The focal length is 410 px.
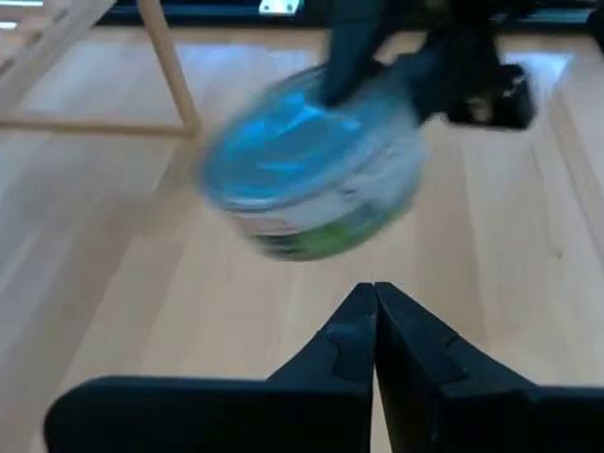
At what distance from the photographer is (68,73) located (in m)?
0.513

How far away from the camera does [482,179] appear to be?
358 mm

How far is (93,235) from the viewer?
13.80 inches

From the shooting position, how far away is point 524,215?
0.329 metres

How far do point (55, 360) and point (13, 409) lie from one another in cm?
3.4

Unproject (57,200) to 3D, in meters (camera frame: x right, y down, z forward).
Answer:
(-0.219, -0.023, 0.379)

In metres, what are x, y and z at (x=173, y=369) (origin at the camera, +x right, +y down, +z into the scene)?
(-0.085, 0.094, 0.273)

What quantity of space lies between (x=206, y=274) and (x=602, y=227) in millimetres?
320

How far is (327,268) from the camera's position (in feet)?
1.026

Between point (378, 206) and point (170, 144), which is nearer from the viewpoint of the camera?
point (378, 206)

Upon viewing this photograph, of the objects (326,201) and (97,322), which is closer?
(326,201)

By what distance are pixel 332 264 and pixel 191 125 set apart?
217 mm

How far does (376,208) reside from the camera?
0.137 metres

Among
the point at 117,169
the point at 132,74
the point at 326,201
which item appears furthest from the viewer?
the point at 132,74

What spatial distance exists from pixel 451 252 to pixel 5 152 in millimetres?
439

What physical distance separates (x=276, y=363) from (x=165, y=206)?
6.96 inches

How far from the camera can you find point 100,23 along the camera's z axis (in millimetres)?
590

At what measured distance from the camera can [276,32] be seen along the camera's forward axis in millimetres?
549

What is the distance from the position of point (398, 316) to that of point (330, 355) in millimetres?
22

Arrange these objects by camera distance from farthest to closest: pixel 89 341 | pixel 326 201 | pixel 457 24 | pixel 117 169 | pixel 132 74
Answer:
pixel 132 74 → pixel 117 169 → pixel 89 341 → pixel 457 24 → pixel 326 201

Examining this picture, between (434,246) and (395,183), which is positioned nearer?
(395,183)

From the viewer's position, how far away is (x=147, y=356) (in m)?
0.280

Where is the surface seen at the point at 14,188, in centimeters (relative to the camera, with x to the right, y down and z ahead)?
(-26.6, -3.5, 39.3)
